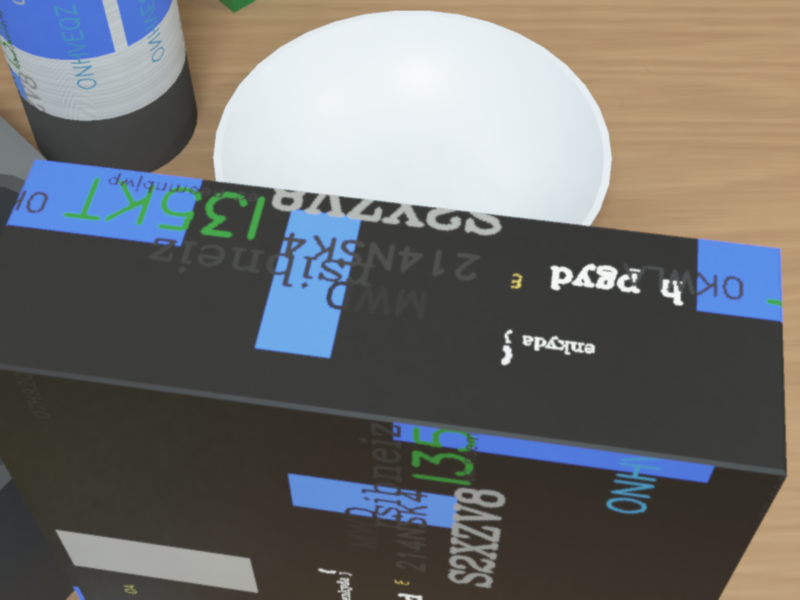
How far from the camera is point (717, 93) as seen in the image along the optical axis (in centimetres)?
58.5

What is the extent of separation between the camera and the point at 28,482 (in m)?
0.296

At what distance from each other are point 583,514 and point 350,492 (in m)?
0.051

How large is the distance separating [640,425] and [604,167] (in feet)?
0.914

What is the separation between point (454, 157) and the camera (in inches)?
21.91

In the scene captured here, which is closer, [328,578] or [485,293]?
[485,293]

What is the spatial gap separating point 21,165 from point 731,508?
0.367m

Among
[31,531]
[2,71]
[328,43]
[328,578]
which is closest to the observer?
[328,578]

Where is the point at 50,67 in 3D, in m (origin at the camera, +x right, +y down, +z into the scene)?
(-0.142, -0.094, 0.497)

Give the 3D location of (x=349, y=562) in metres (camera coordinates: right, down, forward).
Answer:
(-0.013, 0.065, 0.305)

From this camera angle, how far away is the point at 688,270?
0.265 m

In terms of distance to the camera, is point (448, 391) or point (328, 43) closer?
point (448, 391)

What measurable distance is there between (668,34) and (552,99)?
3.96 inches

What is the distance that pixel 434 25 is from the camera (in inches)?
22.14

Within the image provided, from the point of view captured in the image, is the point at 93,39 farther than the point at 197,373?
Yes

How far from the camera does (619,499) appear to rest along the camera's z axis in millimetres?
256

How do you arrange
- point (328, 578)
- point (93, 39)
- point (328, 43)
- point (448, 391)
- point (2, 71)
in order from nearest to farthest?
point (448, 391) < point (328, 578) < point (93, 39) < point (328, 43) < point (2, 71)

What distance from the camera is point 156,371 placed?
25.0 cm

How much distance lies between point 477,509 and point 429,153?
309 millimetres

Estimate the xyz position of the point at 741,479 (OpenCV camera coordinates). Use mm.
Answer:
(67, 35, 241)

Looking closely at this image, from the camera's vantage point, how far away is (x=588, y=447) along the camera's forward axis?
0.241m

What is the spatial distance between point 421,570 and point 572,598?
3.8cm

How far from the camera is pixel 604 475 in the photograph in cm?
24.8
